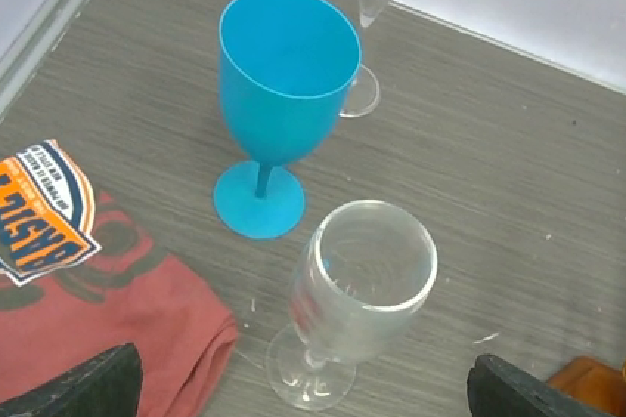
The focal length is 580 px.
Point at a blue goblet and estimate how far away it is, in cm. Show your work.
Pixel: (290, 49)
Edges: (224, 112), (337, 115)
Size in the image = √((337 − 224)² + (115 − 112)²) = 113 px
True size ≈ 6.9 cm
Depth = focal length × true size ÷ size in the image = 580 × 6.9 ÷ 113 = 35.4 cm
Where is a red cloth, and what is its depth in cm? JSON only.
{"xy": [18, 272], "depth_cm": 37.2}
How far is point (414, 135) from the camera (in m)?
0.529
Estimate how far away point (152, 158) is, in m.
0.471
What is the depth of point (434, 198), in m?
0.505
